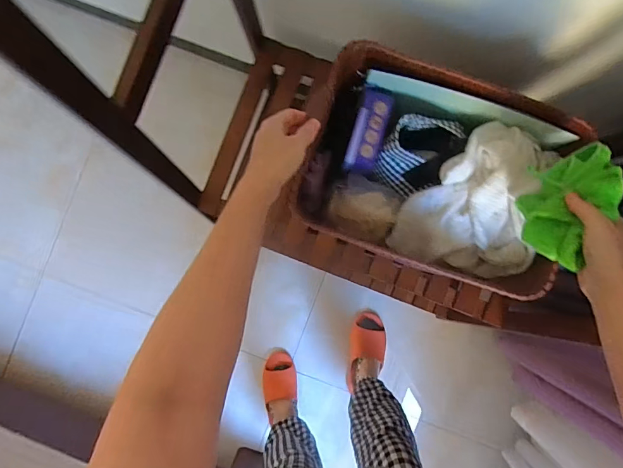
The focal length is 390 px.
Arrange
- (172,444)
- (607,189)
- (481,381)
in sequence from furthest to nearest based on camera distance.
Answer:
(481,381)
(607,189)
(172,444)

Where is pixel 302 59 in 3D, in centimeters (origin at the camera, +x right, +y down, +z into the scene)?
(-1.9, -35.8, 80.8)

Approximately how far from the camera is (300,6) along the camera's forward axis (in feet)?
2.519

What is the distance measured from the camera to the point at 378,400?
0.903m

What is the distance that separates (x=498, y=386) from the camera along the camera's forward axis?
1.090 metres

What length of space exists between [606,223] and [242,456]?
1.092 m

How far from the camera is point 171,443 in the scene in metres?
0.252

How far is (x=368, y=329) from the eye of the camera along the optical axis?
1.106 meters

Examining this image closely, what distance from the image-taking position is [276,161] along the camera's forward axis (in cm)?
40.7

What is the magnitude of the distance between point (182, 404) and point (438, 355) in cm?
106.8

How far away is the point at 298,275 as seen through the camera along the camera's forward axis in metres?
1.165

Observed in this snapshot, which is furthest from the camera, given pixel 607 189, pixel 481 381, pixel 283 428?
pixel 481 381

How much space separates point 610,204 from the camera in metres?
0.420

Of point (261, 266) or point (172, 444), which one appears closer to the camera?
point (172, 444)

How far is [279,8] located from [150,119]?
1.718ft

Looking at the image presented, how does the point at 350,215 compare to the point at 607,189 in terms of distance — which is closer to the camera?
the point at 607,189

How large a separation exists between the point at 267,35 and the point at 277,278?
65.3 centimetres

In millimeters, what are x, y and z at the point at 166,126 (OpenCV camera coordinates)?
(-417, -309, 1145)

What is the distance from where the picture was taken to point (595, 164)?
44.2 cm

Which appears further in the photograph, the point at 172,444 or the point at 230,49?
the point at 230,49

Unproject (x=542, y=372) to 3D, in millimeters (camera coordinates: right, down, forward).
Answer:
(591, 354, 991)

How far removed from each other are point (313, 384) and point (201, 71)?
38.15 inches

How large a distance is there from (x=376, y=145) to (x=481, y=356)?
0.817 meters
